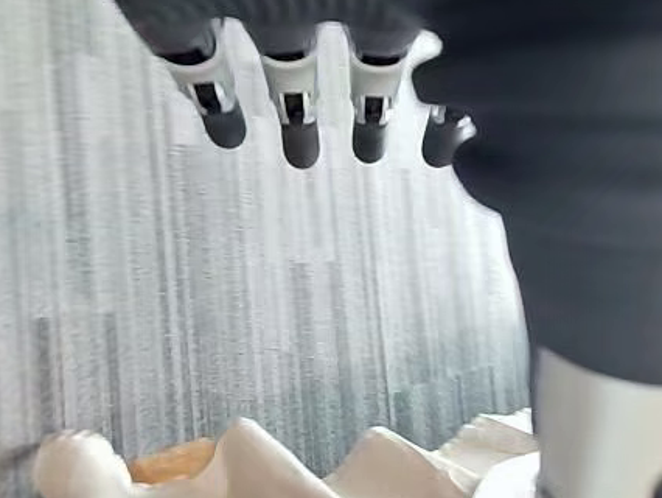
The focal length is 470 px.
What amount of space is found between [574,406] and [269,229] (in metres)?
0.675

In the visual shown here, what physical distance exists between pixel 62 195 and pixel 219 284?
222mm

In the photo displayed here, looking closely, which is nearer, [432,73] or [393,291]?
[432,73]

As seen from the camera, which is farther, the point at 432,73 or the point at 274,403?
the point at 274,403

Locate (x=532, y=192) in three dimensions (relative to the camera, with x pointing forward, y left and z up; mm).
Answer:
(54, -24, 7)

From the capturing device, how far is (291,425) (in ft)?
2.452

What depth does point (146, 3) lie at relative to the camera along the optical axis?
0.261ft

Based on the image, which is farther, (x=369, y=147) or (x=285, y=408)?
(x=285, y=408)

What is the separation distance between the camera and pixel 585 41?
4.4 cm

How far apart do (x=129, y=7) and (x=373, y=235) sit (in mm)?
771

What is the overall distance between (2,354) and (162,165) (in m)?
0.275

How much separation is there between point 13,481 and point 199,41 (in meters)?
0.612

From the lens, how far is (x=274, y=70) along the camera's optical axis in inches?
5.14

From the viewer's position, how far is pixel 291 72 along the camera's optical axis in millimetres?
131

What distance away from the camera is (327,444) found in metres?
0.785

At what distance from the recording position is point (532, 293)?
6.3 cm

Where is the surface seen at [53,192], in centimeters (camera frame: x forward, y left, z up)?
(57.7, 33.0, 6.9)

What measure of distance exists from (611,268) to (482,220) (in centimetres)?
101.0

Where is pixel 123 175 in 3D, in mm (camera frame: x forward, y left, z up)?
(612, 264, 96)

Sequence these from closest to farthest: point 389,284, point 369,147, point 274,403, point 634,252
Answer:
point 634,252, point 369,147, point 274,403, point 389,284

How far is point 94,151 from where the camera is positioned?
2.020 feet

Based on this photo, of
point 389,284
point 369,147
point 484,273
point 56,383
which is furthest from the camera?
point 484,273

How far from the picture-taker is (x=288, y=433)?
2.437ft
